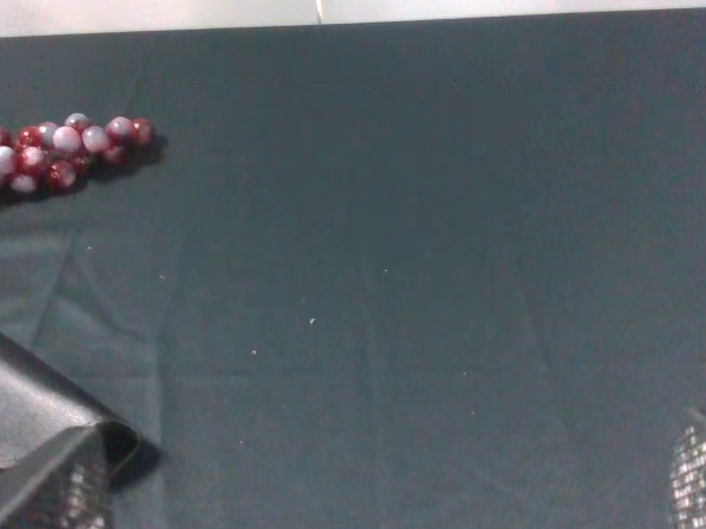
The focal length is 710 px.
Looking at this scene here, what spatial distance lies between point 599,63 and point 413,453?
1.241 ft

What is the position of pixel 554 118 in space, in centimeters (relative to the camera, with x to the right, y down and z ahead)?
(15.4, -11.1, 55.0)

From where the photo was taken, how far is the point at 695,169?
19.75 inches

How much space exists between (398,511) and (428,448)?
3.7 cm

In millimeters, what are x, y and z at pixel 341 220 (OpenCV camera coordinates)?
(-8, -31, 496)

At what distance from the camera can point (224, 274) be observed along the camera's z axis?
1.550 feet

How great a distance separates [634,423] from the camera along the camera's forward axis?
38.1 cm

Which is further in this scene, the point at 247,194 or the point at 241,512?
the point at 247,194

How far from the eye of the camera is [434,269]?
0.461 metres

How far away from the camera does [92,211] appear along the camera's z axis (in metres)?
0.521

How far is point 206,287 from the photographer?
0.466 m

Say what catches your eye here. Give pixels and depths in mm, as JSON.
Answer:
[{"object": "case", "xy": [13, 409], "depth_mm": 380}, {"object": "grapes", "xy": [56, 152], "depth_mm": 522}]

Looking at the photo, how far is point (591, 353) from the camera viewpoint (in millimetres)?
411

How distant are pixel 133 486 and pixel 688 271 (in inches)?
13.66

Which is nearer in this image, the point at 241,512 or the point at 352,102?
the point at 241,512

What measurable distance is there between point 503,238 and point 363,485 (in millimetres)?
192

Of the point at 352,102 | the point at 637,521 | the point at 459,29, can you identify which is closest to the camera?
the point at 637,521

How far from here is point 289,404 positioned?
0.405 m
